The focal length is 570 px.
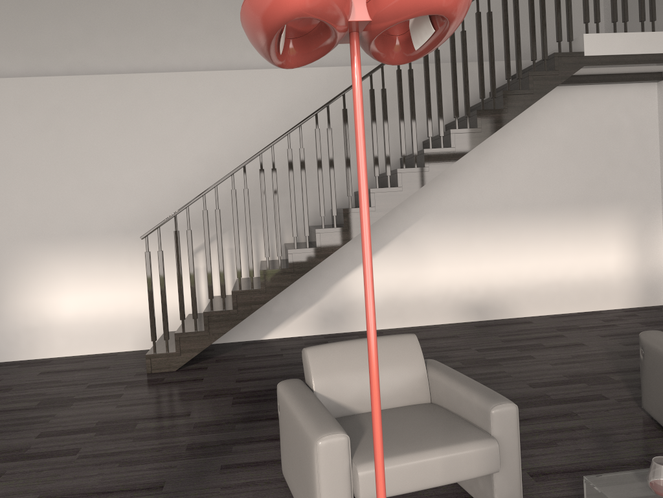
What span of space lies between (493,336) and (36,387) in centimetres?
439

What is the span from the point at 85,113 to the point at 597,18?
5.38 metres

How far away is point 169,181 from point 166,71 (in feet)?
5.76

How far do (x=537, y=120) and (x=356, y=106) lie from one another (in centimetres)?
637

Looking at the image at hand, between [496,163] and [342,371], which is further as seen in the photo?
[496,163]

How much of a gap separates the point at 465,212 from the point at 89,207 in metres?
4.18

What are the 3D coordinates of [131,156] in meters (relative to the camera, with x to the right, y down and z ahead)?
(-2.17, -0.76, 6.22)

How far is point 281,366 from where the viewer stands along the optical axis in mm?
5307

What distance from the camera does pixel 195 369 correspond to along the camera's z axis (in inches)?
211

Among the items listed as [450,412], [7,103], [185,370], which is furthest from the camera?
[7,103]

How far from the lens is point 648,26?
22.8ft

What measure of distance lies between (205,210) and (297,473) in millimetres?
3183

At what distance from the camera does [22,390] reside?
503 centimetres

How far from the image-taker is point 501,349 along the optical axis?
540cm

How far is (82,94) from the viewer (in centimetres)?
614

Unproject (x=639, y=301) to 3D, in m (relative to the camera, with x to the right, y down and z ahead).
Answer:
(3.72, 0.91, 6.94)

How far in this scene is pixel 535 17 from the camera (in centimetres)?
773

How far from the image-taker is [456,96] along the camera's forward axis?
18.3 ft

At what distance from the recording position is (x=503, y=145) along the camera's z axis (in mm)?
6686

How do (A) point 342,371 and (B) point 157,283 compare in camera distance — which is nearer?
(A) point 342,371

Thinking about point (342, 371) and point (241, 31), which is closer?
point (342, 371)

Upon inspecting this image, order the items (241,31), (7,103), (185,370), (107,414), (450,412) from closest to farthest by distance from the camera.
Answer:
(450,412) → (107,414) → (185,370) → (7,103) → (241,31)

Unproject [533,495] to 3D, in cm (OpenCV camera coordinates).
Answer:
(97, 129, 276)
